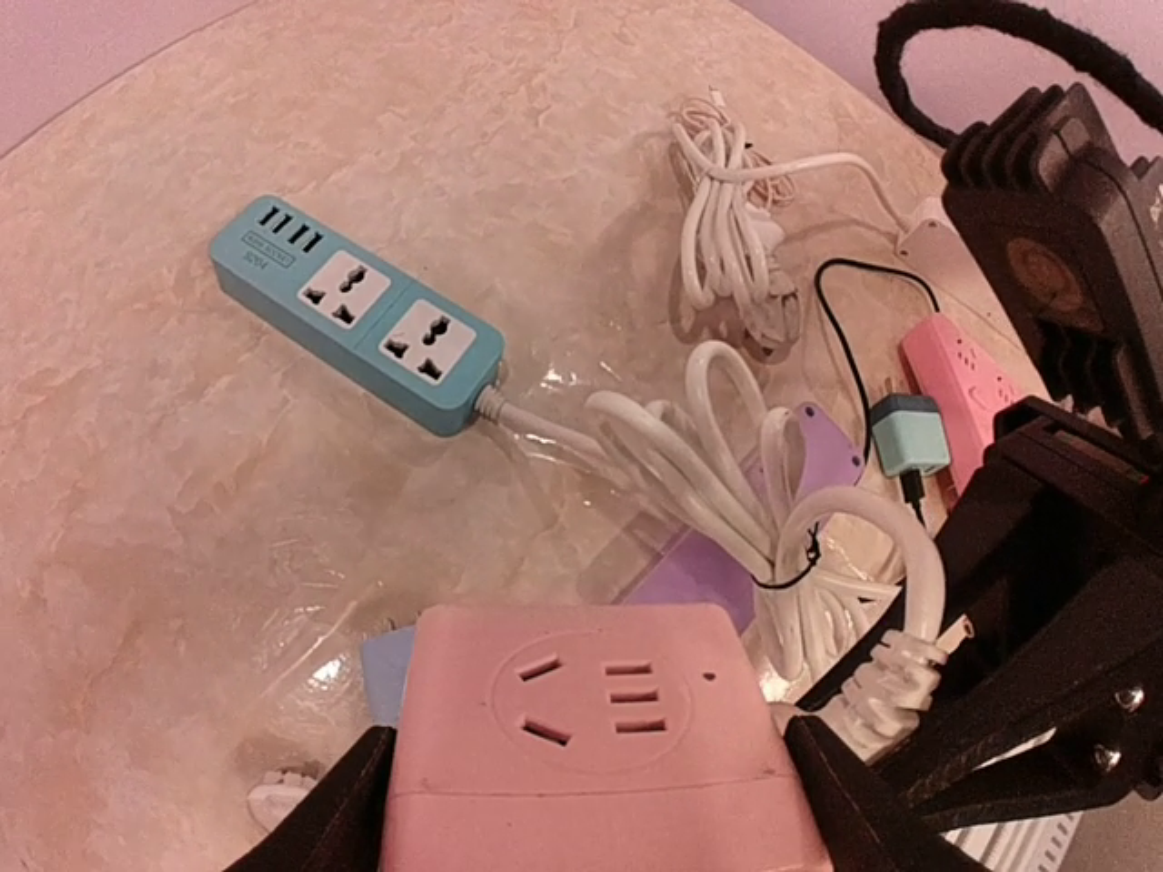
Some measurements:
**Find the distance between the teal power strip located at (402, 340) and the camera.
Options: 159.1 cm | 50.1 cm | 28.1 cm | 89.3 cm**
28.1 cm

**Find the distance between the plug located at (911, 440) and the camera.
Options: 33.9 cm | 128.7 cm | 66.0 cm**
33.9 cm

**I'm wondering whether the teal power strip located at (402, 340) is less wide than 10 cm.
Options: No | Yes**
Yes

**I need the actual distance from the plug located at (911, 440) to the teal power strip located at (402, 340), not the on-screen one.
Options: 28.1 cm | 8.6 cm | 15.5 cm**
28.1 cm

